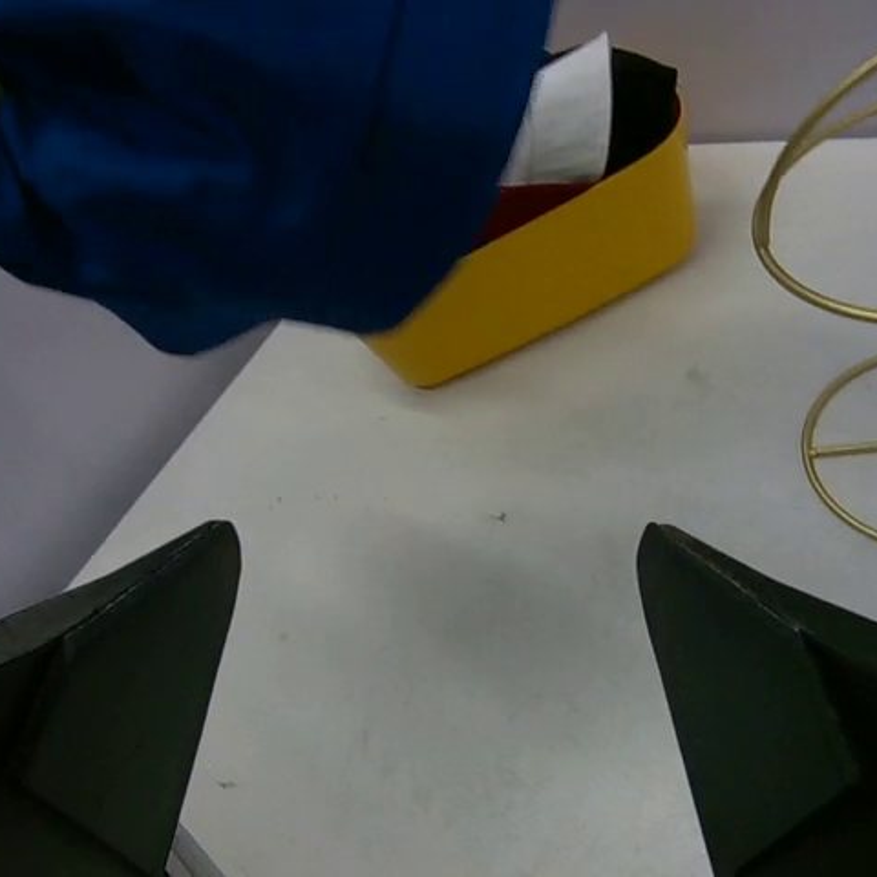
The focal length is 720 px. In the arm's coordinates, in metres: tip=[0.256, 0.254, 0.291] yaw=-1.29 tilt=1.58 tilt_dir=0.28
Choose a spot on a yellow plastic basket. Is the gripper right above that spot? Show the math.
Yellow plastic basket: pixel (591, 258)
Spot straight below the gripper: (712, 826)
Offset right in the picture ≈ 0.014 m (as if seen from straight overhead; perspective puts the point's pixel left of the landing spot)
Offset up in the picture ≈ 0.369 m
Picture right, in the arm's axes = (cos(yaw), sin(yaw)) = (cos(-1.29), sin(-1.29)) = (0.277, -0.961)
Picture up, in the arm's axes = (-sin(yaw), cos(yaw)) = (0.961, 0.277)
Move = offset right * picture right + offset up * picture up = 0.014 * (0.277, -0.961) + 0.369 * (0.961, 0.277) = (0.358, 0.089) m
New position = tip + move = (0.256, 0.254) + (0.358, 0.089) = (0.614, 0.343) m
Length of the move = sqrt(0.358^2 + 0.089^2) = 0.369 m
Lined up (within 0.02 m)? 0.369 >= 0.02, so no
